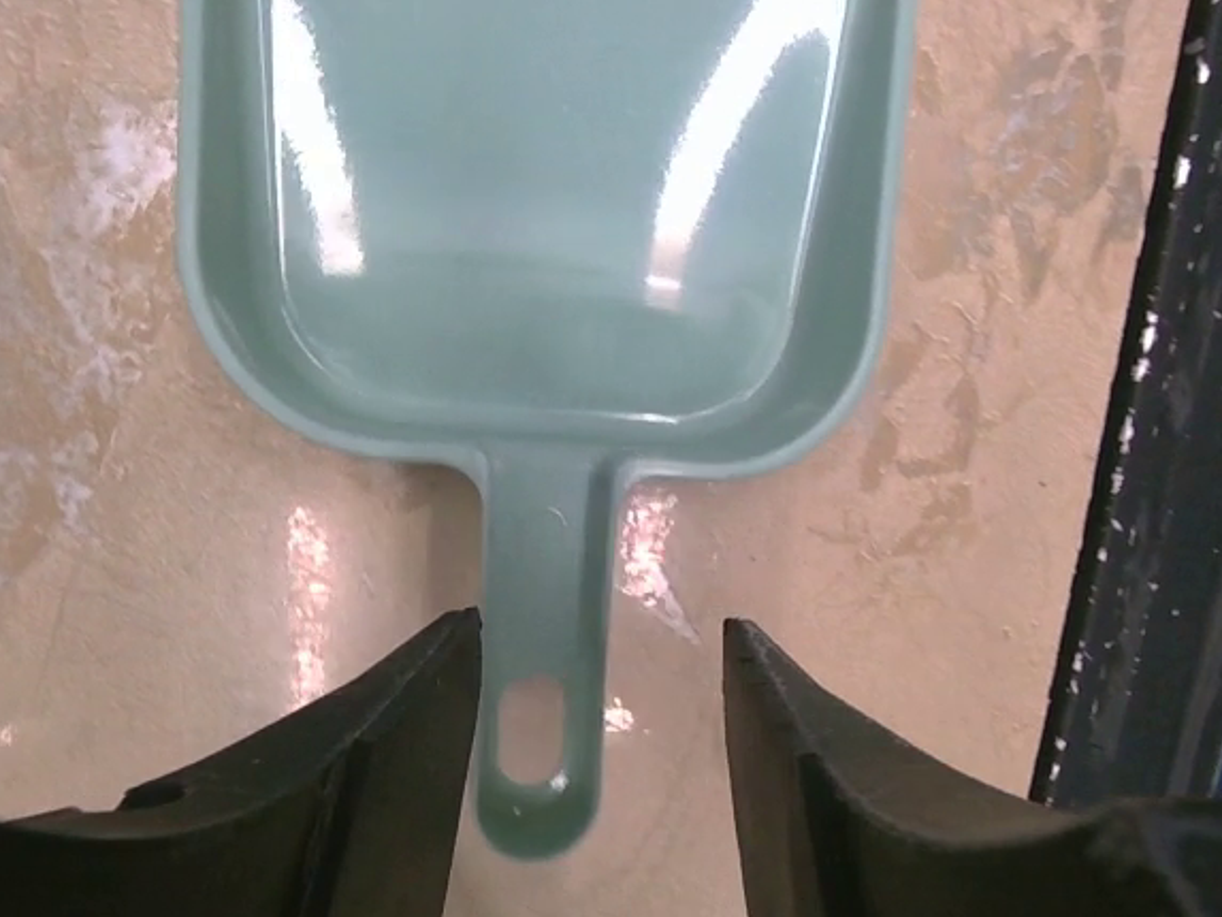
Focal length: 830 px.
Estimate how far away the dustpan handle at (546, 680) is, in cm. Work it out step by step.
True span ~ 8.6 cm
Endpoints: (542, 856), (553, 449)
Span in pixels = sqrt((553 - 542)**2 + (856 - 449)**2) = 407 px
Depth = focal length * true span / span in pixels = 830 * 8.6 / 407 = 17.5 cm
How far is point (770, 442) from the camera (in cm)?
18.3
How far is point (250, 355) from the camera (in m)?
0.172
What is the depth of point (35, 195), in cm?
16.3
